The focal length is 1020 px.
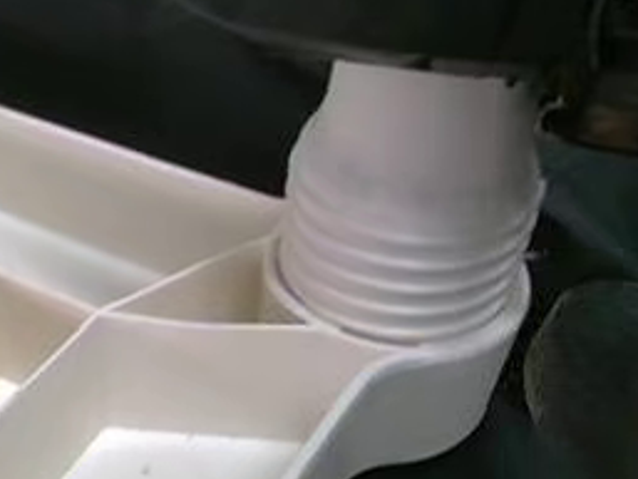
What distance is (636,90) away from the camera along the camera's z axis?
0.147 metres

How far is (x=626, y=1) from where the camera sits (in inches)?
5.48

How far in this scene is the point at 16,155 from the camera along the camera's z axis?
21.4cm

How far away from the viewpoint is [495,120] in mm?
164

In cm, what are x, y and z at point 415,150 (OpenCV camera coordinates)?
(1.5, -1.4, 16.7)

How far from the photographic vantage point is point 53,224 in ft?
0.716

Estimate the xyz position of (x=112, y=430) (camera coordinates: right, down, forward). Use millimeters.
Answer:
(-39, 36, 184)

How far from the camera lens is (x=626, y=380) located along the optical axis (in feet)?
0.293

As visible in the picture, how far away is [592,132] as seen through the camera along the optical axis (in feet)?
0.513

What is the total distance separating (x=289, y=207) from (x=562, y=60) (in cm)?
6.1

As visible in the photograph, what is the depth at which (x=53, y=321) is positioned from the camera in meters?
0.182

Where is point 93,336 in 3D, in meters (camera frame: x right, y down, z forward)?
(-0.040, 0.017, 0.173)

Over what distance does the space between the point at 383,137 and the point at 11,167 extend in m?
0.092

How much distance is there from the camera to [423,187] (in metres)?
0.170

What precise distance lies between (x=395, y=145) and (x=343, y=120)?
0.037 ft

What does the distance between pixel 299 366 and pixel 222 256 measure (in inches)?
1.16

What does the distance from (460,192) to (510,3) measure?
0.140 ft

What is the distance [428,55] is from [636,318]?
0.058 meters
